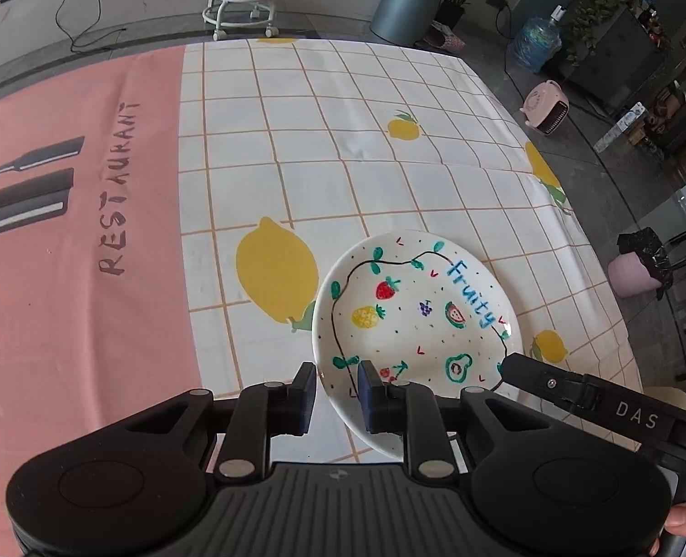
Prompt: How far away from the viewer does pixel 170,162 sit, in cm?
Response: Maybe 20.4 centimetres.

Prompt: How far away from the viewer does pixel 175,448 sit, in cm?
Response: Maybe 6.1 centimetres.

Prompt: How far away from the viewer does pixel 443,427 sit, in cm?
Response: Maybe 7.5 centimetres.

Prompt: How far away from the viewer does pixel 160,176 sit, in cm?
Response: Maybe 19.7 centimetres.

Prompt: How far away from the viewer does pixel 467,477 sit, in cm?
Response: Maybe 5.7 centimetres.

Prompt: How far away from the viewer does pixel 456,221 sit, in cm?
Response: Maybe 25.7 centimetres.

